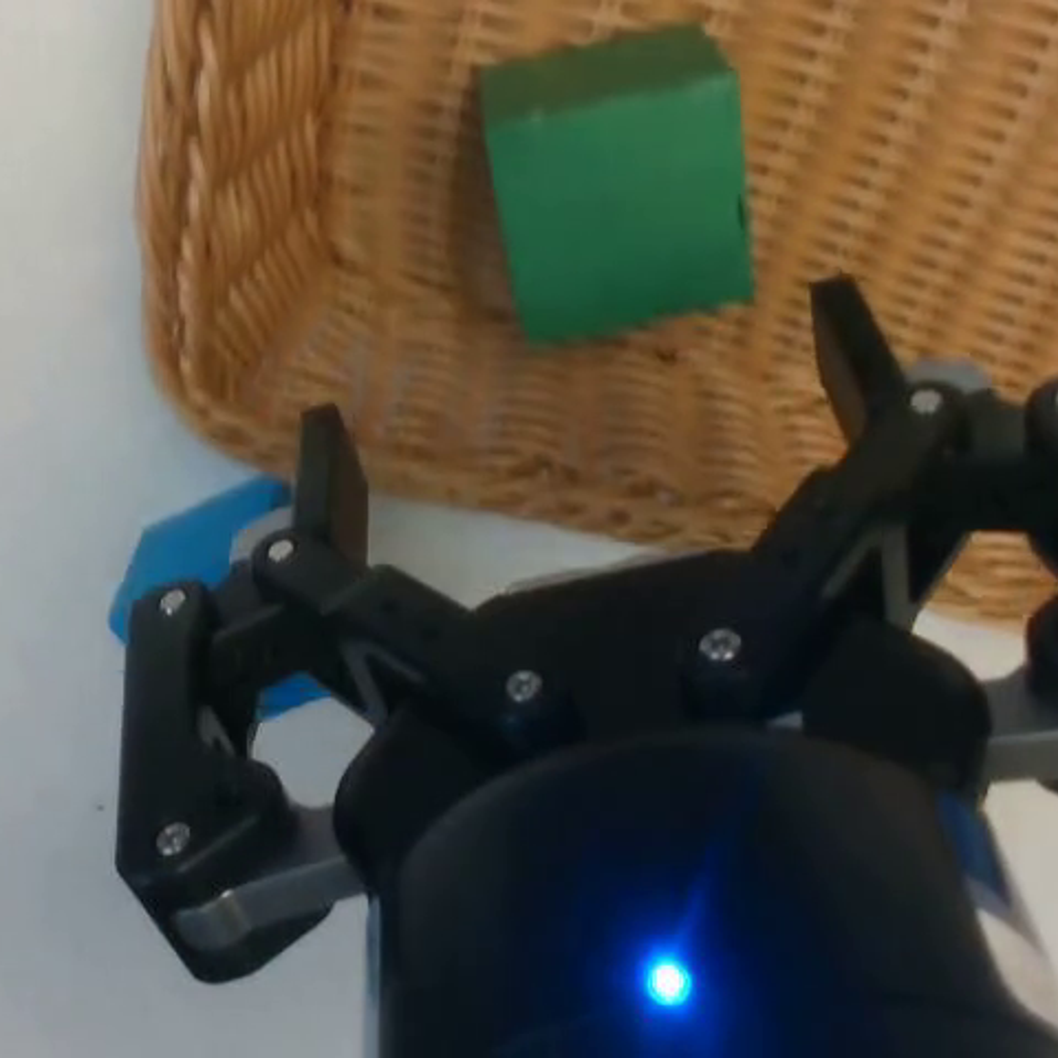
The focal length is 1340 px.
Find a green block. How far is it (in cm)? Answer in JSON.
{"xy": [616, 137], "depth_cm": 26.9}
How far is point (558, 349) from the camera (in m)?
0.346
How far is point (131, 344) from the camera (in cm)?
36.8
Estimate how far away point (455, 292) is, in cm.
34.5
